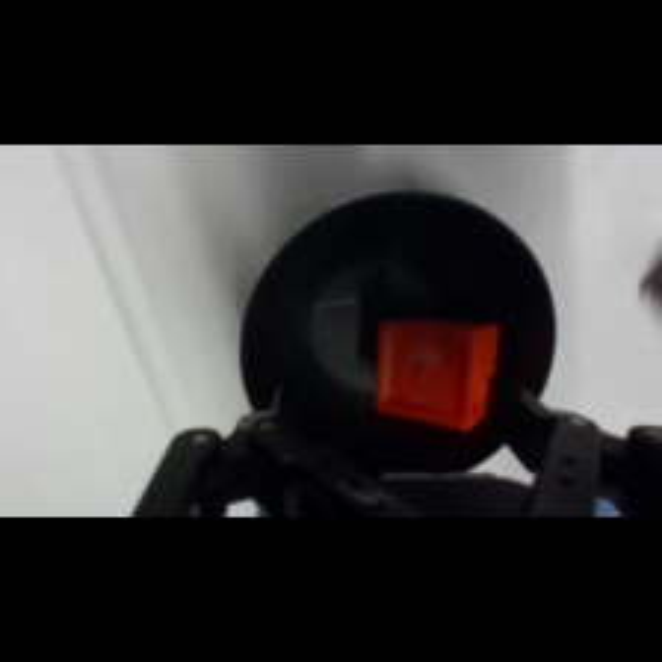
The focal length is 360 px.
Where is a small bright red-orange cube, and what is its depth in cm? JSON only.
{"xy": [438, 373], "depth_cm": 19.4}
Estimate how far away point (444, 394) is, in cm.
19.5
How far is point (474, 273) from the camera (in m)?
0.21
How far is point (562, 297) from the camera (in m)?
0.25
